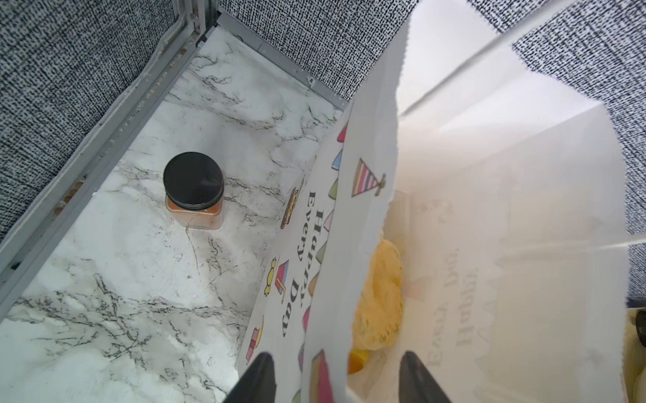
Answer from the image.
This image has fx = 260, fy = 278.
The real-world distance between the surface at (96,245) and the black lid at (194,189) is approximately 6 inches.
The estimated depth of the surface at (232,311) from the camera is 11 inches.
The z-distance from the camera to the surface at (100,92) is 13 inches.
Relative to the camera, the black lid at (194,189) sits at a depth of 8 inches.
